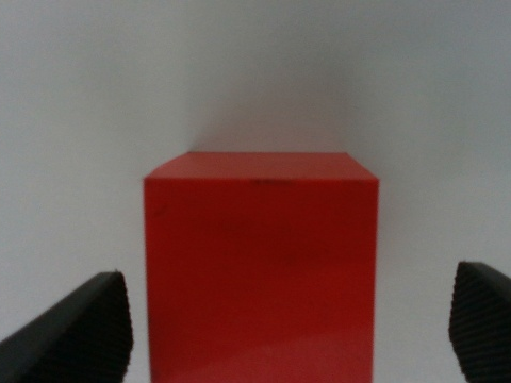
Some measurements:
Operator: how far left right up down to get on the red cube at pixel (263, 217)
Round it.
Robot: Adjust 1 cm to the left and 3 cm up.
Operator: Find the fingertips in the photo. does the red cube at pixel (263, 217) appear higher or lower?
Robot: In the photo, the red cube at pixel (263, 217) appears higher than the fingertips.
